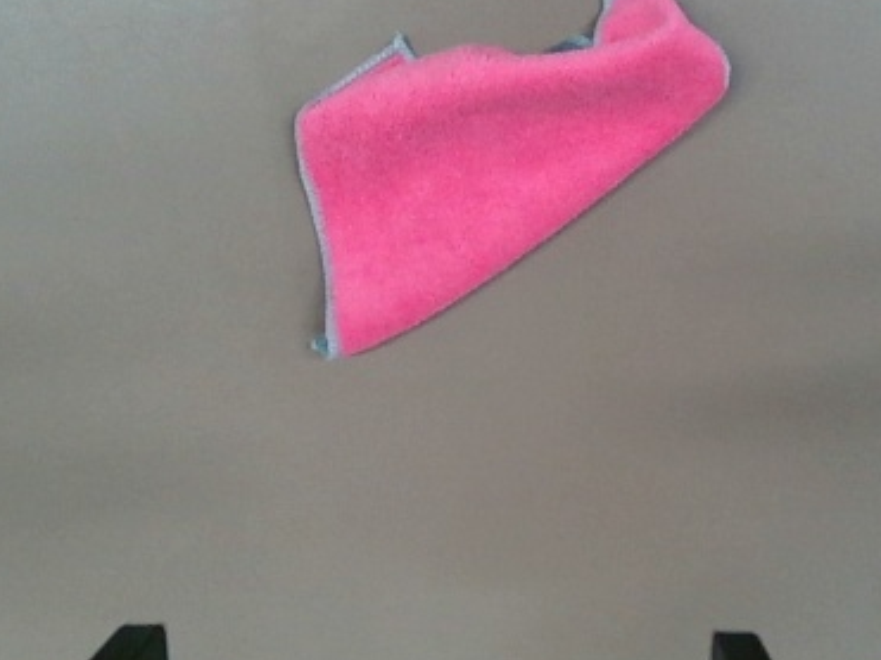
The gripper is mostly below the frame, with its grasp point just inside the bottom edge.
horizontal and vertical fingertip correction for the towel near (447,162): Left by 0.020 m, then up by 0.103 m
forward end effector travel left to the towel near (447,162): 0.363 m
